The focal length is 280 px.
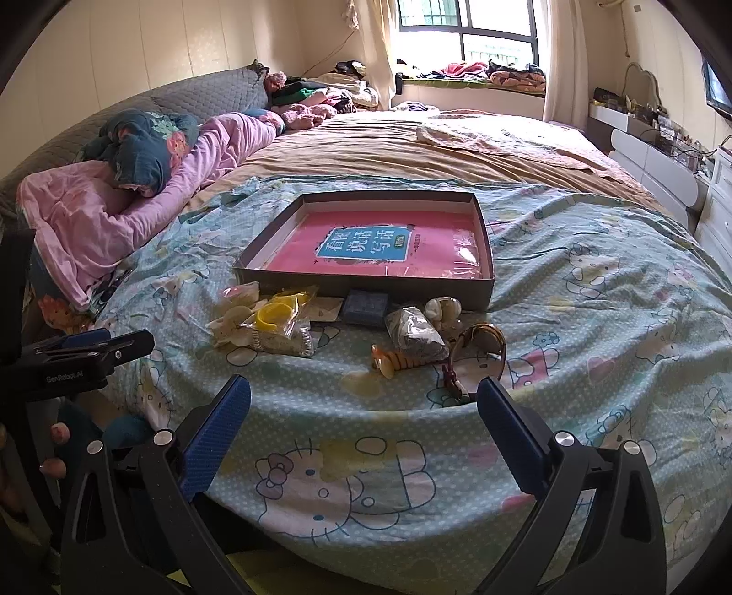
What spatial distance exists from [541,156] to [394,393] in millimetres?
851

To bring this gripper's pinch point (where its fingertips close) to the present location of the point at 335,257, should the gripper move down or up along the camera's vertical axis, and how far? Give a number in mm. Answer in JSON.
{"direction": "up", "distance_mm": 94}

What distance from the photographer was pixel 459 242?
36.4 centimetres

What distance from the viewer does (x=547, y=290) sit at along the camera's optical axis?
0.912ft

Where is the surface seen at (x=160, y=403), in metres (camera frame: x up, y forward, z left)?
(-0.116, 0.241, 0.229)

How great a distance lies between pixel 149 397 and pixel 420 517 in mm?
313

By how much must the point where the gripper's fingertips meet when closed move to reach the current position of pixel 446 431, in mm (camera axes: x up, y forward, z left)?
(-57, 51, -59)

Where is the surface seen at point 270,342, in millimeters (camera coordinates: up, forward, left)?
(-39, 255, 88)

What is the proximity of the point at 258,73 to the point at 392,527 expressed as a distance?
8.450 feet

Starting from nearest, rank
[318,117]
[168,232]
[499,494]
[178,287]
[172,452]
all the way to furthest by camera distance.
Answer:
[172,452]
[499,494]
[178,287]
[168,232]
[318,117]

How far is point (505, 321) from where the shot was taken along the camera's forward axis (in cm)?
26.3

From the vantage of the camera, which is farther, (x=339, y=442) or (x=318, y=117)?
(x=318, y=117)

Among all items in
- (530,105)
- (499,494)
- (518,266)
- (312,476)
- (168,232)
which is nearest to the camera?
(499,494)

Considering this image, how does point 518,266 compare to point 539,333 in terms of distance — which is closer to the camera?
point 539,333

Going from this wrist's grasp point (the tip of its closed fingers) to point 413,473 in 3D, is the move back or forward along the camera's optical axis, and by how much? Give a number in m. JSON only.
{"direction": "forward", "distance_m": 0.037}

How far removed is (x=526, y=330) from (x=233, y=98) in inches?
84.44

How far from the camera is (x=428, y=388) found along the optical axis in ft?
0.72

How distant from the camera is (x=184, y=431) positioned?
7.2 centimetres

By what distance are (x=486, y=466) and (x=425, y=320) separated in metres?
0.13

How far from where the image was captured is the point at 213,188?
2.604ft

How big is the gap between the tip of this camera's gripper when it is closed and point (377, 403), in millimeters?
96

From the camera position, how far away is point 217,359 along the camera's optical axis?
0.26 meters

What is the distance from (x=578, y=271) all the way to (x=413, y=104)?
2.55 metres

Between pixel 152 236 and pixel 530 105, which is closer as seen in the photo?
pixel 152 236

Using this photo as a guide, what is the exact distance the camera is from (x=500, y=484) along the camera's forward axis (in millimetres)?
145

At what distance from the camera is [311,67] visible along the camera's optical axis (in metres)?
2.08

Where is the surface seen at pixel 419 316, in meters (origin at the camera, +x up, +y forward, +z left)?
(-0.012, 0.231, -0.047)
